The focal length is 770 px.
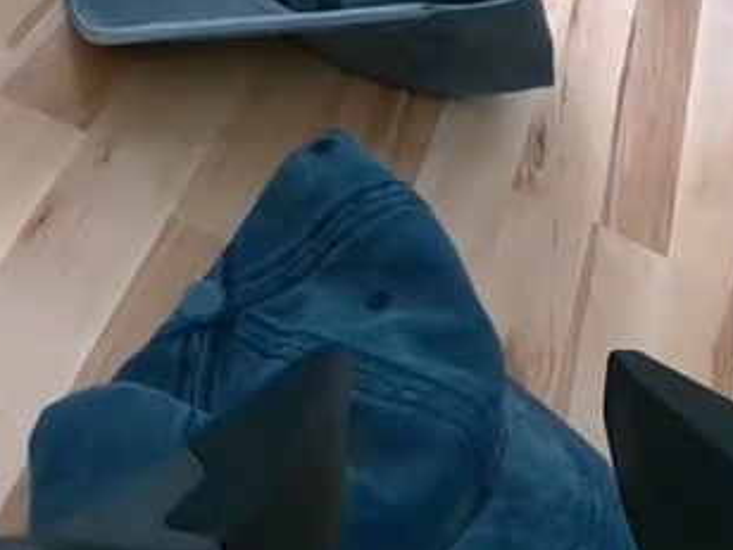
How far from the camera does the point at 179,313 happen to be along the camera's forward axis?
0.289m

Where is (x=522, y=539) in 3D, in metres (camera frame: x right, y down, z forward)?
(0.048, 0.080, 0.233)

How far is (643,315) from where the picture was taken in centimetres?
36.0

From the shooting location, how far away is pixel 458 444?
222 mm

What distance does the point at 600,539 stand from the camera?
24.6cm

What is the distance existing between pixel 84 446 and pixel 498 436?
11.8 cm

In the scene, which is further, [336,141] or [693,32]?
[693,32]

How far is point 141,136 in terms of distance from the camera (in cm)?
32.5

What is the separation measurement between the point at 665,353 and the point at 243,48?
24.3 centimetres

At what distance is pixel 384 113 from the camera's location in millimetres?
367

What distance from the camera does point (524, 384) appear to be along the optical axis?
1.074ft

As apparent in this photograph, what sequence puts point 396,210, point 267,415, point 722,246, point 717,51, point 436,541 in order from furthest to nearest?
point 717,51
point 722,246
point 396,210
point 436,541
point 267,415

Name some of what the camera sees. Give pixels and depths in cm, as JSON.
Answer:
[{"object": "blue cap", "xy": [372, 391], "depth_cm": 23.3}]

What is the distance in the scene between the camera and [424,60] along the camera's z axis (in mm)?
348

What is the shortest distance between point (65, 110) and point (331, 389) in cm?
27.0

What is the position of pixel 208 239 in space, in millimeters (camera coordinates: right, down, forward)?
(-62, -15, 314)

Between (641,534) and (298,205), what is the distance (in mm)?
211

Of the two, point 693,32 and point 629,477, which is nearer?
point 629,477
